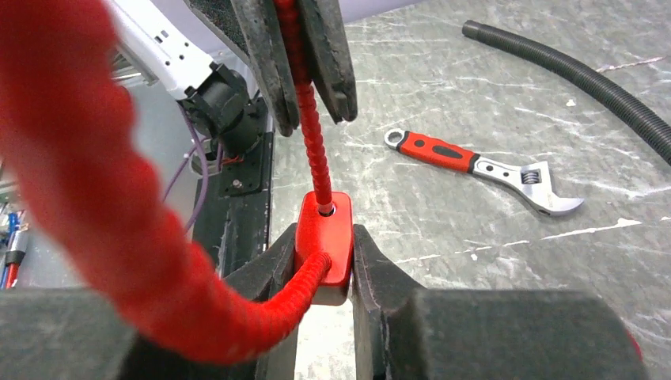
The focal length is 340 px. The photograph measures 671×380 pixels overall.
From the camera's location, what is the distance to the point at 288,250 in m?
0.109

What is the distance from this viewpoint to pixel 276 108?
68mm

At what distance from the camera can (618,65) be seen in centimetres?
47.2

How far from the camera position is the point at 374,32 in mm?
648

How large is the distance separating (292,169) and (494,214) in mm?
293

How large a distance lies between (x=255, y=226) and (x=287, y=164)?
0.111 meters

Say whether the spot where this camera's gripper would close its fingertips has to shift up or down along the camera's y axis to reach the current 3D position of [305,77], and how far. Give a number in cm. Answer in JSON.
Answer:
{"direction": "up", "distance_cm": 4.3}

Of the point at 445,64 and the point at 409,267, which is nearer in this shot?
the point at 409,267

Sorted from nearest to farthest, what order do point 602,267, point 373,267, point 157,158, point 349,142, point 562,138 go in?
point 373,267 < point 602,267 < point 562,138 < point 349,142 < point 157,158

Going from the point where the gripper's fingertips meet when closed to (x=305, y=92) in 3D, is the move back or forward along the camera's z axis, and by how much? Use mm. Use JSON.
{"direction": "back", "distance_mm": 70}

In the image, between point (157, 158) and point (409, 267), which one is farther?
point (157, 158)

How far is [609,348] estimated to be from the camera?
0.099ft

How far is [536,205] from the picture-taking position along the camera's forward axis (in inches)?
15.50

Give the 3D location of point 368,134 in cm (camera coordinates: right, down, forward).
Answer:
(4.1, -8.2, 52.6)

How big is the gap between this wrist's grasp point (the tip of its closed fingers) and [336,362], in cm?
28.3

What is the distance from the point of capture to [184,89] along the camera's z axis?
43.0cm

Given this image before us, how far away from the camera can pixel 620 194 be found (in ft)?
1.264

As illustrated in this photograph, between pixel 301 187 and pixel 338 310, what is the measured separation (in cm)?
18.8

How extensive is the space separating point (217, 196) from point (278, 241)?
17.70 inches

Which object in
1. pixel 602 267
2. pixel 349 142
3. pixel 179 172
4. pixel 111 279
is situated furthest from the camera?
pixel 179 172

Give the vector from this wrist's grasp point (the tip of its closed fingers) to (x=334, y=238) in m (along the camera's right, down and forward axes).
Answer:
(0.003, -0.002, -0.037)

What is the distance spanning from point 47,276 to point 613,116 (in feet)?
2.835

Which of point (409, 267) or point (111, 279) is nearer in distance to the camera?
point (111, 279)

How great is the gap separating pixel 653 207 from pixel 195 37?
0.818 meters

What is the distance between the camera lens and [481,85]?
1.696 feet

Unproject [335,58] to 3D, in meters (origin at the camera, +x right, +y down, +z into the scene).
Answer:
(-0.001, -0.025, 0.065)

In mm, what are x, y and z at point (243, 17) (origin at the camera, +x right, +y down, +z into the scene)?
(-19, -32, 64)
